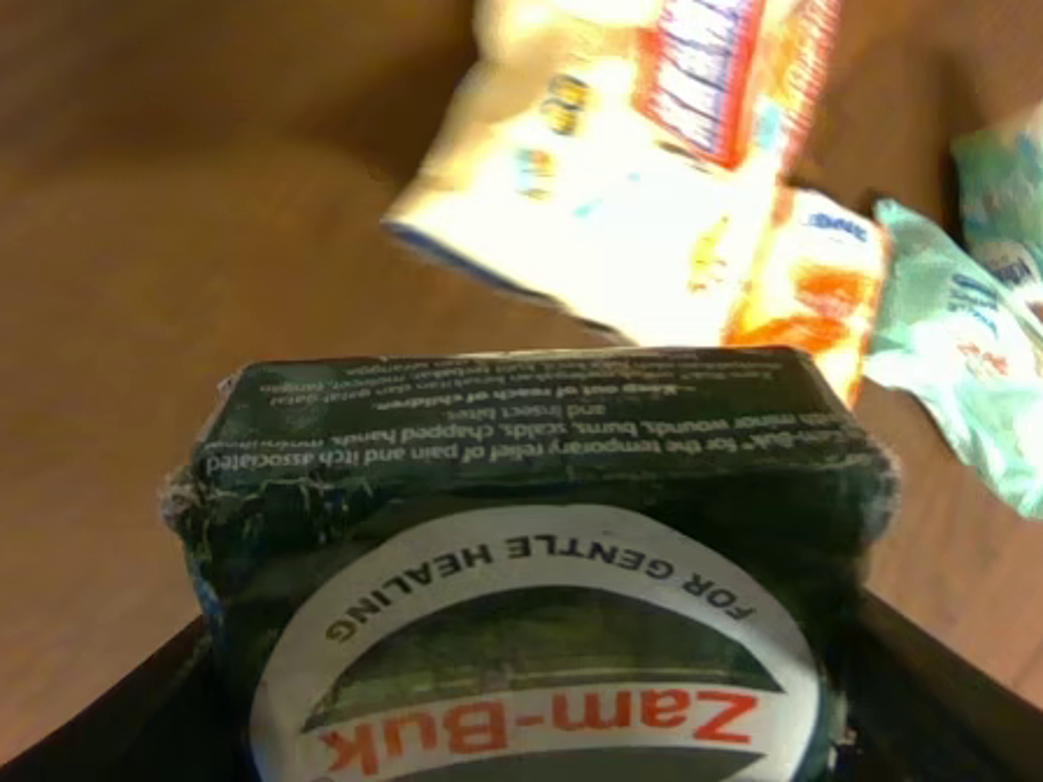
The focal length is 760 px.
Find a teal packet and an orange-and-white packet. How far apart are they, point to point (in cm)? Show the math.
Teal packet: at (965, 350), depth ≈ 29.1 cm
Orange-and-white packet: at (811, 303), depth ≈ 27.5 cm
Difference in the image plane ≈ 6.8 cm
Depth difference = 29.1 - 27.5 = 1.6 cm
Total distance = √(difference in the image plane² + depth difference²) = √(6.8² + 1.6²) = 7.0 cm
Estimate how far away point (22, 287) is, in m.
0.228
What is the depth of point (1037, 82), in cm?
34.3
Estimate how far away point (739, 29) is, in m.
0.259
